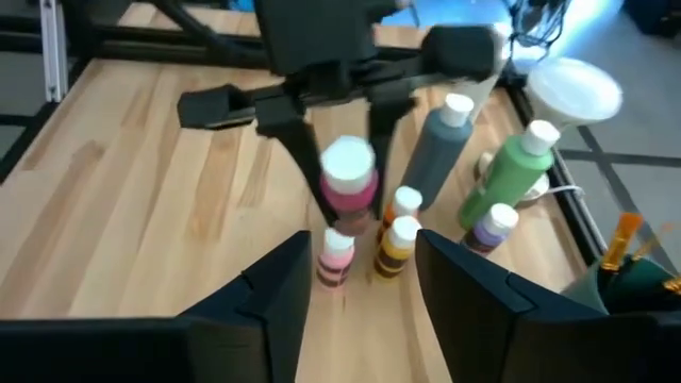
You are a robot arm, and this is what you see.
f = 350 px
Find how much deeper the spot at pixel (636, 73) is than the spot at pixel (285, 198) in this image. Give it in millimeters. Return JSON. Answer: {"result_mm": 1799}
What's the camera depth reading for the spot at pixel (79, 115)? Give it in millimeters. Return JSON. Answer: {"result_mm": 499}
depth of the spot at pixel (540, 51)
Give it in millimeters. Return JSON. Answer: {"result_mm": 2245}
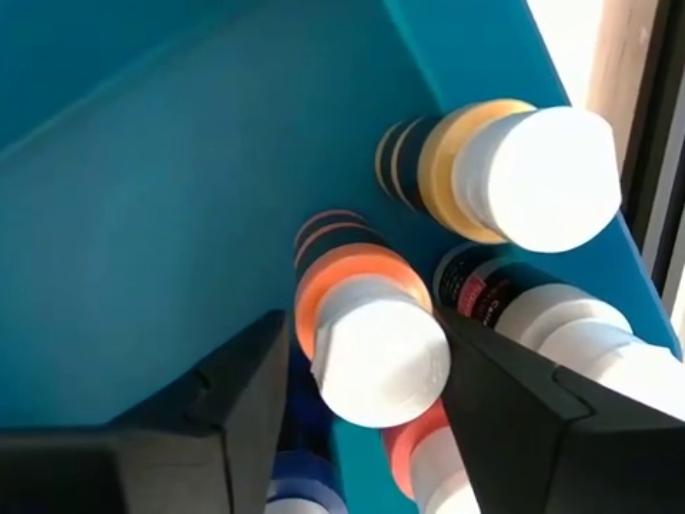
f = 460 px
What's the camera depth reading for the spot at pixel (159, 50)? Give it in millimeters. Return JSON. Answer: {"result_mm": 164}
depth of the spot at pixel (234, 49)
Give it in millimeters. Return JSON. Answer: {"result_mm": 167}
